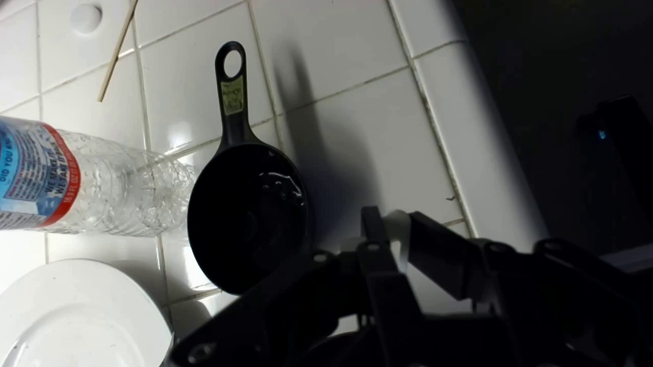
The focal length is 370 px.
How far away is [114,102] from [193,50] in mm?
87

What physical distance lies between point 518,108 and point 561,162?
196 mm

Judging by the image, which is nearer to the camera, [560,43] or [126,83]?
[126,83]

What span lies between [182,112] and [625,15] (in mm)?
1308

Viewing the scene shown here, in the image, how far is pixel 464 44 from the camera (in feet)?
0.827

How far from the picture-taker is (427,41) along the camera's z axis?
0.258 meters

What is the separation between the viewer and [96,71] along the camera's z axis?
345 mm

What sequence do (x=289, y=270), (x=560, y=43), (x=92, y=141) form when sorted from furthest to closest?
(x=560, y=43)
(x=92, y=141)
(x=289, y=270)

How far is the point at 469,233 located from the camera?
0.225 metres

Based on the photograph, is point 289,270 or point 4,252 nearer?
point 289,270

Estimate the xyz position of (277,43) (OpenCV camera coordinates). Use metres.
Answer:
(-0.041, -0.113, 0.294)

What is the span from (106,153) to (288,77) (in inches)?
5.33

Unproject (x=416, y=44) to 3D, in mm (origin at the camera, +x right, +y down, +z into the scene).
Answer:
(60, -99, 260)

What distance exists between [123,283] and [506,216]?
0.845ft

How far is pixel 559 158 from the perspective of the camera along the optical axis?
3.429 ft

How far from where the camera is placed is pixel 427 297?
22.6 centimetres

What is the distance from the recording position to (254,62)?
29.7 cm

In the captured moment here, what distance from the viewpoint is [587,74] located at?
3.512 feet

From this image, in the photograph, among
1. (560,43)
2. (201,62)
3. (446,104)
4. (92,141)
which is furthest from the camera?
(560,43)

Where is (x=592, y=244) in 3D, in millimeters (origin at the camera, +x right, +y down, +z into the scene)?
(682, 152, 972)

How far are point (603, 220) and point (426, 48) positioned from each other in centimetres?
98.4

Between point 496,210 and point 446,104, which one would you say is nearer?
point 496,210

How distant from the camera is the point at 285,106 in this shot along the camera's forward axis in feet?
0.919
